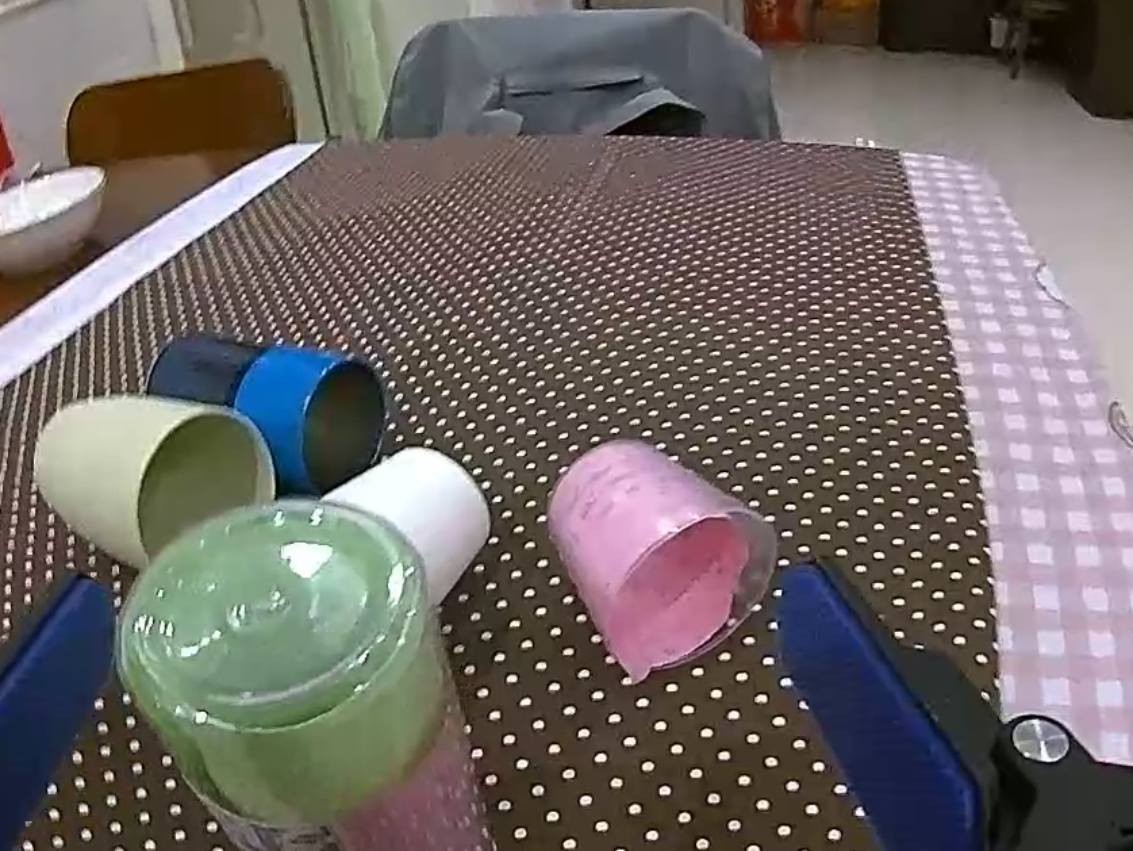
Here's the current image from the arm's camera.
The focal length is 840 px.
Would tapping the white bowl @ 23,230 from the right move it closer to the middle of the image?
No.
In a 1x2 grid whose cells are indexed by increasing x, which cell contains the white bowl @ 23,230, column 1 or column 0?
Column 0.
